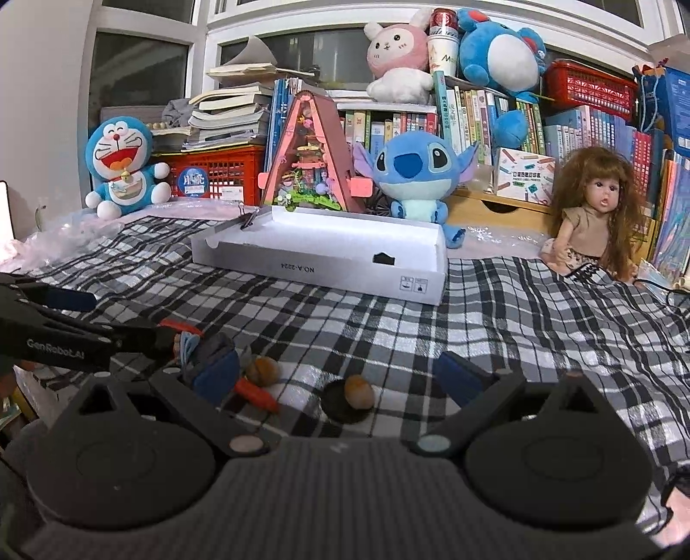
Prompt: What is the depth value of pixel (219, 274)? I need it in inches. Reply in plain English.
Response: Looks like 13.6 inches.

Prompt: What is the depth value of pixel (238, 68)? I need it in inches. Reply in plain English.
Response: Looks like 22.8 inches.

Prompt: What is the depth value of pixel (363, 363)? I need it in inches. Reply in plain English.
Response: Looks like 8.7 inches.

